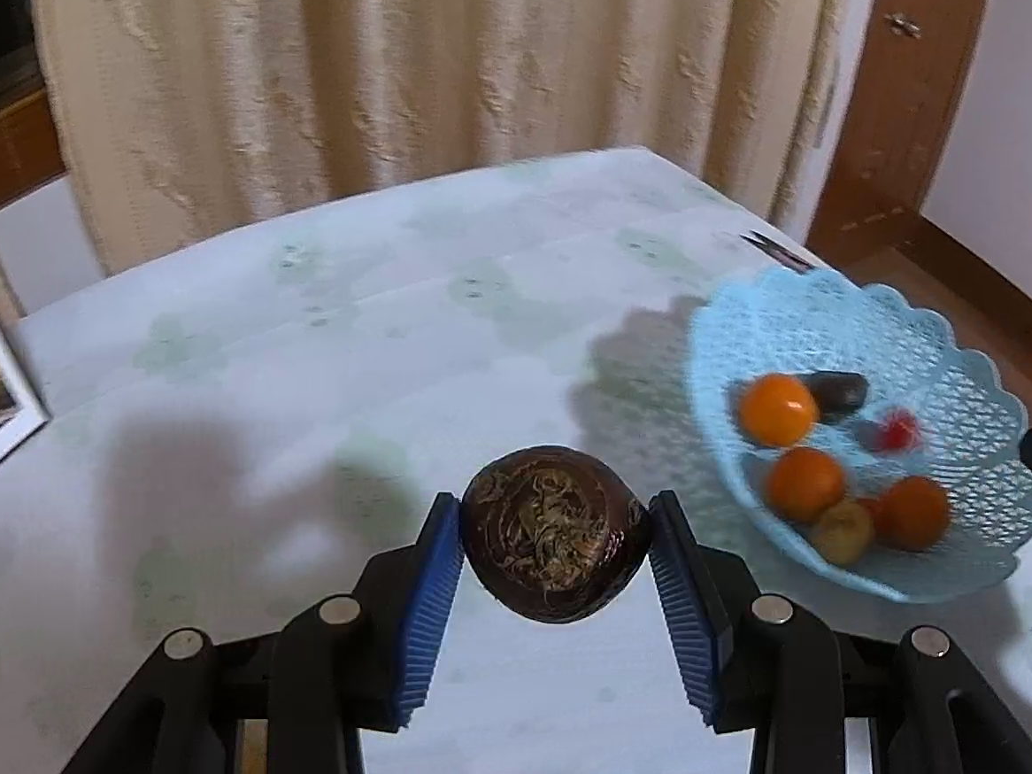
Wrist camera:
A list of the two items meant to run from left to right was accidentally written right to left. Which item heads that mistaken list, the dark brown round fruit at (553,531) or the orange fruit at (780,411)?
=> The orange fruit.
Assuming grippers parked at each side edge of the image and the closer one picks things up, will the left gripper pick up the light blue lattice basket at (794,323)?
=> No.
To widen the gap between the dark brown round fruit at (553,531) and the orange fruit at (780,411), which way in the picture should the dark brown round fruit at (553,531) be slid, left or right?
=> Left.
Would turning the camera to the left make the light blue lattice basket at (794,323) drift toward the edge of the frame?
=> Yes.
